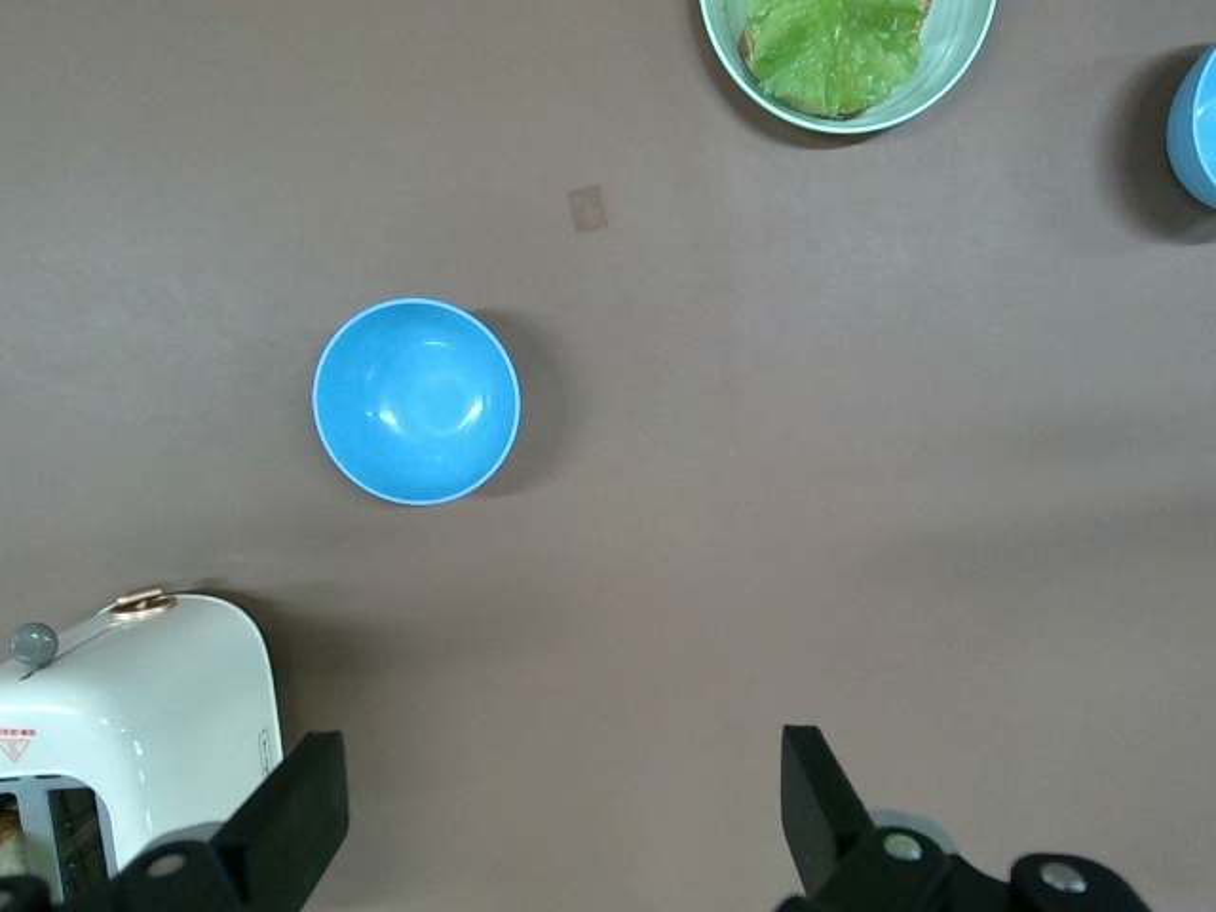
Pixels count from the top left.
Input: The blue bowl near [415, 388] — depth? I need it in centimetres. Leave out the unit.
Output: 52.4
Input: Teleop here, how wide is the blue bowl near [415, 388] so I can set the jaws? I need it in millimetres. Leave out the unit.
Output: 134
